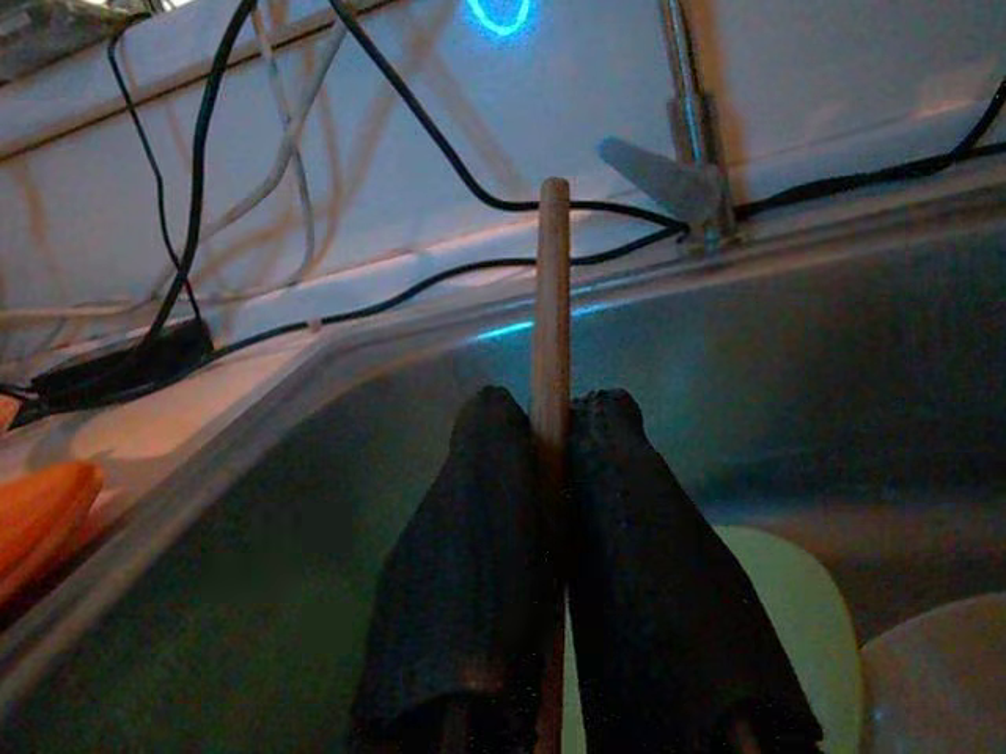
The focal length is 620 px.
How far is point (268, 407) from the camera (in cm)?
31.6
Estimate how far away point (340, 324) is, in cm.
46.7
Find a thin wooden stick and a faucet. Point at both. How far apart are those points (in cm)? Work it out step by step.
Thin wooden stick: pixel (550, 369), depth ≈ 9.6 cm
Faucet: pixel (693, 110), depth ≈ 34.4 cm
Offset across the image ≈ 17.3 cm
Depth offset = 34.4 - 9.6 = 24.8 cm
Total distance = √(offset across the image² + depth offset²) = √(17.3² + 24.8²) = 30.2 cm
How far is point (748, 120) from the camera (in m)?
0.376
